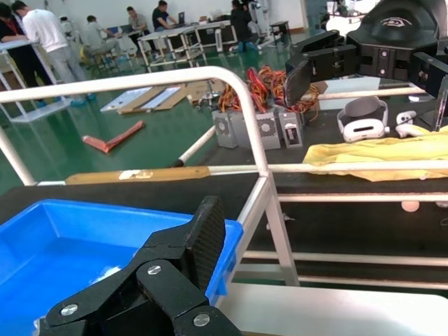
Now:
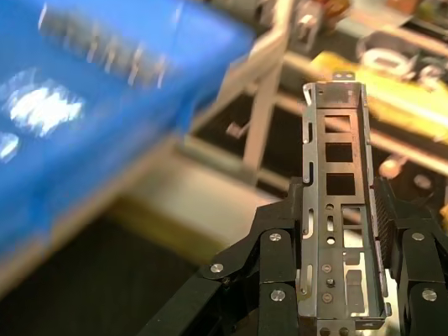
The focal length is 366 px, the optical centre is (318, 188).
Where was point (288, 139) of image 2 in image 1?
[312, 215]
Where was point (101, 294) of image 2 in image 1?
out of view
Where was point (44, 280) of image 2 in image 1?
out of view
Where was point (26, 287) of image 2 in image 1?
out of view
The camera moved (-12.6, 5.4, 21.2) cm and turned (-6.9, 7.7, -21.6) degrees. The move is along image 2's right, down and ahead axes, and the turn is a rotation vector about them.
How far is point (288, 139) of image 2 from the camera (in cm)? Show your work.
Match in image 1: (312, 215)
Lens distortion: small
With the camera's turn undone = (312, 215) rotated by (6.9, -7.7, 21.6) degrees = (262, 158)
Shift in x = 262 − 288 = -26 px
Pixels from centre = 262 − 318 = -56 px
Depth = (focal length × move right − pixels from centre × move ahead) ÷ shift = (366 × (-12.6) − (-56) × 21.2) ÷ (-26) = (-4611.6 − (-1187.2)) ÷ (-26) = -3424.4 ÷ (-26) = 131.7 cm
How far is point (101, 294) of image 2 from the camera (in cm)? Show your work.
Match in image 1: out of view, so can't triangulate
Depth by eye ≈ 39.3 cm
